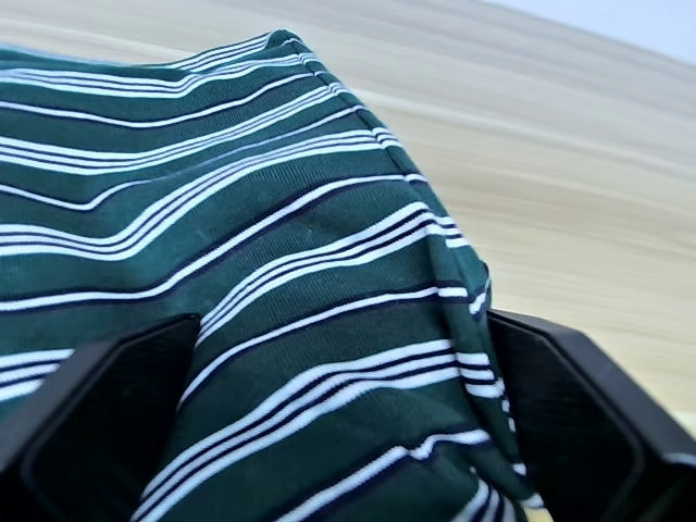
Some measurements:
the spot at pixel [362, 256] camera distance: 10.0 centimetres
the spot at pixel [207, 300] depth: 9.9 centimetres
the spot at pixel [287, 100] z distance from camera: 15.5 centimetres
nearer of the spot at pixel [297, 394] and the spot at pixel [101, 324]: The spot at pixel [297, 394]
